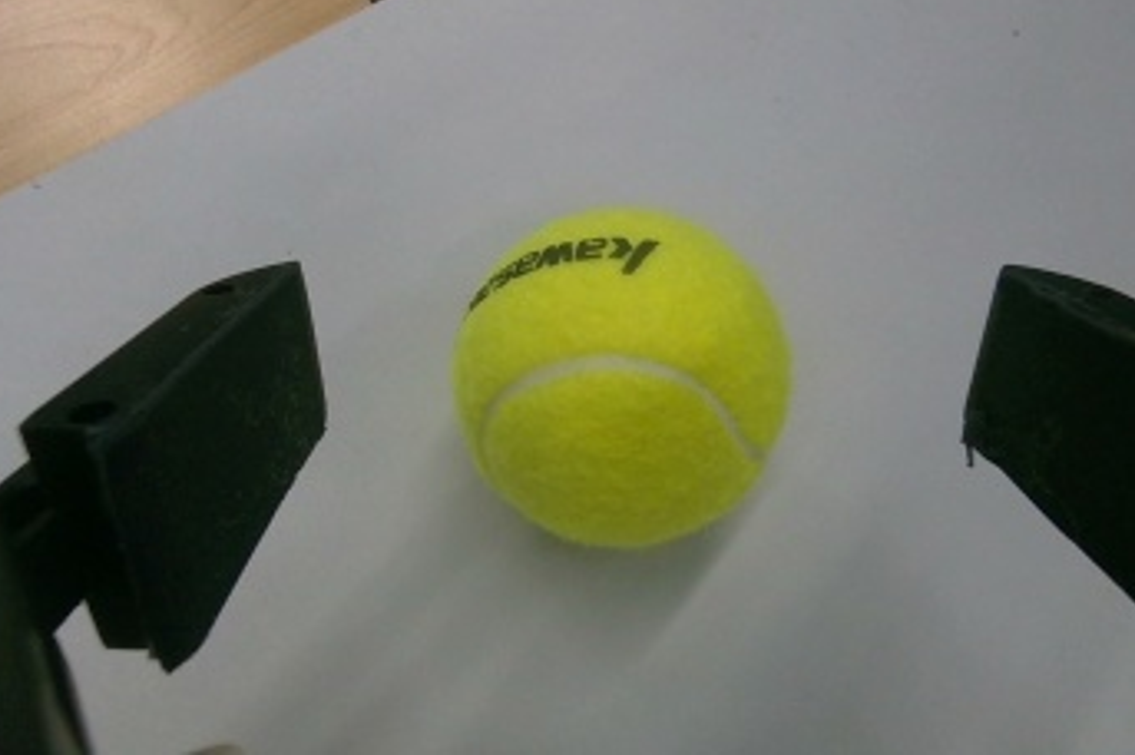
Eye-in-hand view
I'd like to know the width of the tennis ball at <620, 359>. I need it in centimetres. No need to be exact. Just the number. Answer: 6
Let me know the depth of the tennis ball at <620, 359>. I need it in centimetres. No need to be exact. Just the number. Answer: 11
